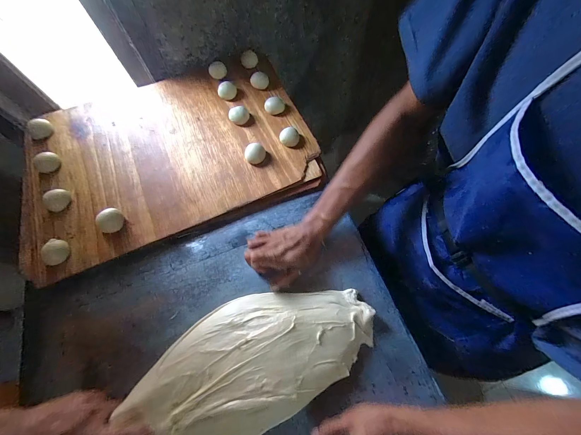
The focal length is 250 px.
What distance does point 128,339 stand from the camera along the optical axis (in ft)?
1.464

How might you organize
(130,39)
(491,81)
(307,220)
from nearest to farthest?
(491,81)
(307,220)
(130,39)

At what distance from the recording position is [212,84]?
25.99 inches

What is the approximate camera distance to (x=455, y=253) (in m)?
0.383

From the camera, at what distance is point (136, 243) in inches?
19.02

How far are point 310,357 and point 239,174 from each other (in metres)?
0.364

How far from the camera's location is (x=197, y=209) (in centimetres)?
50.7

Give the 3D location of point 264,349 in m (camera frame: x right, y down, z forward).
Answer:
(-0.040, 0.200, 0.385)

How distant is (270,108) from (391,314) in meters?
0.496

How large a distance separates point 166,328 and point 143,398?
101 millimetres

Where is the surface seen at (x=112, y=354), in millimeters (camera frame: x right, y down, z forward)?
(-308, 236, 439)

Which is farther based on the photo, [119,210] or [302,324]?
[119,210]

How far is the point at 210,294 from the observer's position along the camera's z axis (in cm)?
46.0

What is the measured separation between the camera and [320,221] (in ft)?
1.448

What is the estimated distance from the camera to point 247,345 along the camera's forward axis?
1.281 ft

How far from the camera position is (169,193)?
0.524 metres

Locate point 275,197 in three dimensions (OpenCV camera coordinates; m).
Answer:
(-0.031, -0.041, 0.523)

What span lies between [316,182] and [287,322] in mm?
279

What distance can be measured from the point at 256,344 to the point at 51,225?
47.4 centimetres

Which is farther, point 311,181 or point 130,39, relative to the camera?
point 130,39

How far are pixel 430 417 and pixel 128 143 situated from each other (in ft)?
2.430

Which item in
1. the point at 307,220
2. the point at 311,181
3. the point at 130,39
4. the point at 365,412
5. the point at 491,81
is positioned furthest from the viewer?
the point at 130,39

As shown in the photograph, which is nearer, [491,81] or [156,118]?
[491,81]
